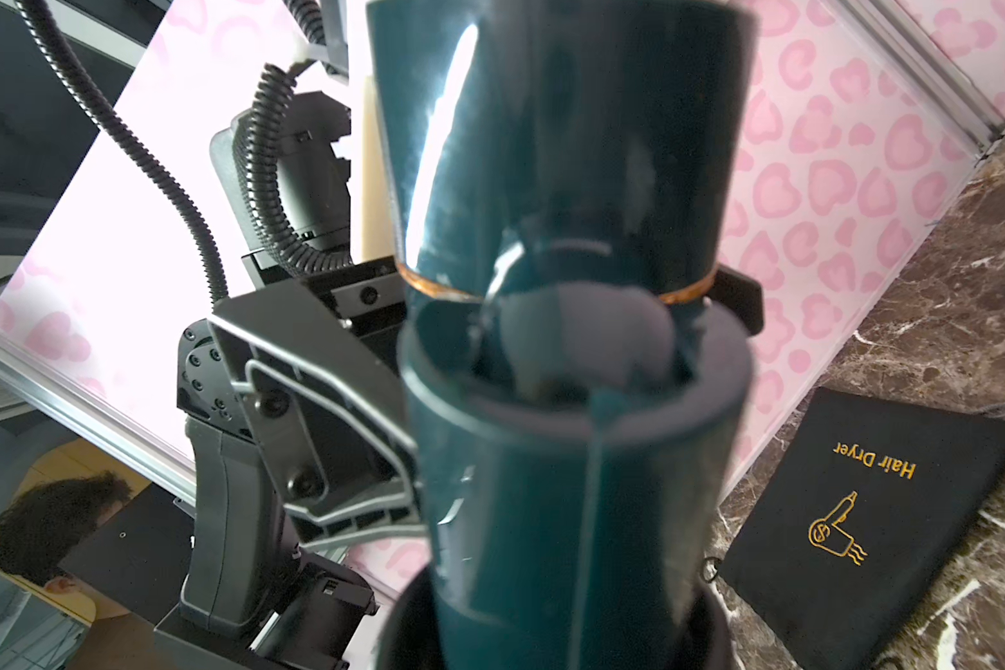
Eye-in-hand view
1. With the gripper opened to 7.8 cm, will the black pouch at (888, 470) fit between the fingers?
No.
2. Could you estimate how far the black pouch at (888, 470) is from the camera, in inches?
16.1 in.
